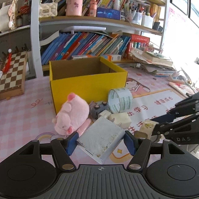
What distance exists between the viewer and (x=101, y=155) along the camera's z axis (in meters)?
0.112

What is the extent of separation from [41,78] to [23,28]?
332 millimetres

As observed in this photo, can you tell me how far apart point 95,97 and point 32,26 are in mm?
482

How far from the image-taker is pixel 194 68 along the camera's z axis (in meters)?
1.415

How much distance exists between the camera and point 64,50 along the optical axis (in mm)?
632

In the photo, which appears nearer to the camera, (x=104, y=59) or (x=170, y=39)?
(x=104, y=59)

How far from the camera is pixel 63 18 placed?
47.9 centimetres

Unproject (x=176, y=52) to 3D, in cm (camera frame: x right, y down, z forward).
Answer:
(119.1, -75.3, 138.6)

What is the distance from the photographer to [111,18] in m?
0.573

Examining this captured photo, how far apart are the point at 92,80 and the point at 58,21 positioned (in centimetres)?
52.2

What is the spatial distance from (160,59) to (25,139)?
0.820m

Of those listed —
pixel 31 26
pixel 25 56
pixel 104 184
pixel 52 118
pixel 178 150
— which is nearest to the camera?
pixel 104 184

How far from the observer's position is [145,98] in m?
0.455

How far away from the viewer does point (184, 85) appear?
0.644 meters

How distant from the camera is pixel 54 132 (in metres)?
0.283

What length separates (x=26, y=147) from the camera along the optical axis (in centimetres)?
7.3

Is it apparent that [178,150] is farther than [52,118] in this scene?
No

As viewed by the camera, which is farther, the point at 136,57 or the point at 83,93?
the point at 136,57

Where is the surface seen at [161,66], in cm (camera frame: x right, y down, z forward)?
(41.0, -22.8, 65.8)

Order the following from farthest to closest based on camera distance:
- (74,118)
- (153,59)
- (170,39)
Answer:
1. (170,39)
2. (153,59)
3. (74,118)

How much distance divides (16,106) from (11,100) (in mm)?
62

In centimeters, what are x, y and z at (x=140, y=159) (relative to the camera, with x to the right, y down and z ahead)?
(2.7, 3.9, 6.3)

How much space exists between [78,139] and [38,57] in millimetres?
557
